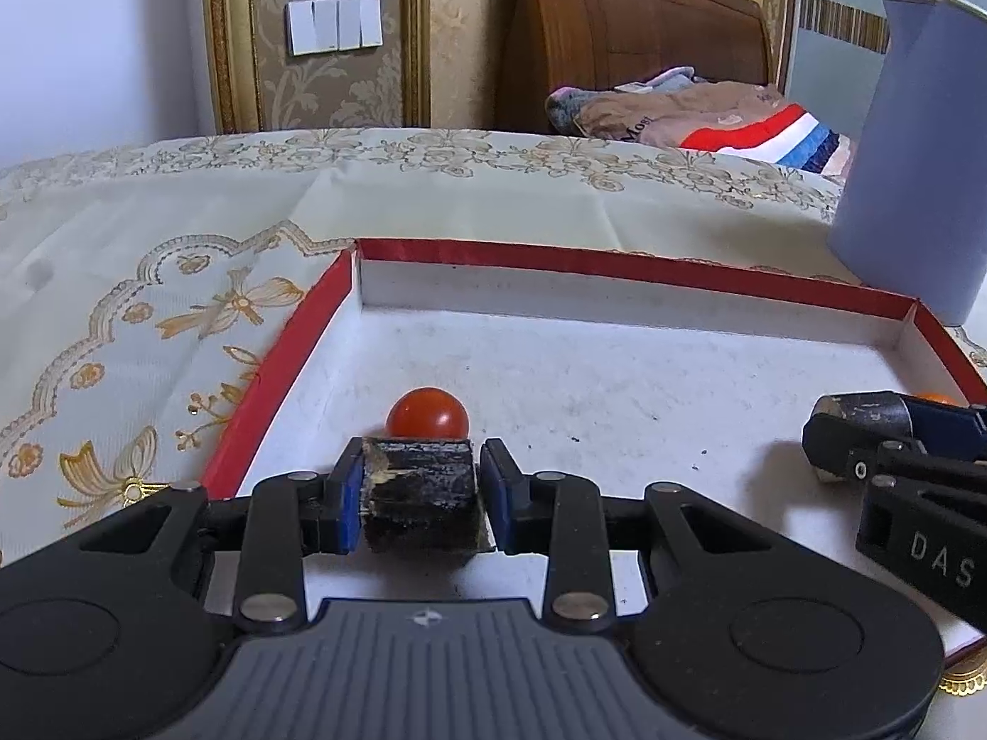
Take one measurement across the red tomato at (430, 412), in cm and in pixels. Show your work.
Real span ≈ 2.4 cm
Endpoints: (390, 411), (466, 414)
Apparent span = √((466 − 390)² + (414 − 411)²) = 76 px
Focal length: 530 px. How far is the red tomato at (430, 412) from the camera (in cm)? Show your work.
Distance from the camera = focal length × real span ÷ apparent span = 530 × 2.4 ÷ 76 = 16.7 cm
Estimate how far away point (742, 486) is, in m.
0.160
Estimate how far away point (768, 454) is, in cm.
17.1
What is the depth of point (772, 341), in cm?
22.4
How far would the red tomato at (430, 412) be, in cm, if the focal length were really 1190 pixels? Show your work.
Distance from the camera = focal length × real span ÷ apparent span = 1190 × 2.4 ÷ 76 = 37.6 cm
